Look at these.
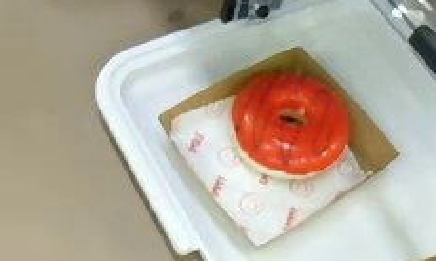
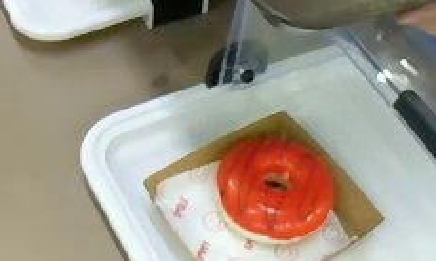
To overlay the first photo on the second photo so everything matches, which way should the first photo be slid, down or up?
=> down
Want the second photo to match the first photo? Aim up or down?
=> down
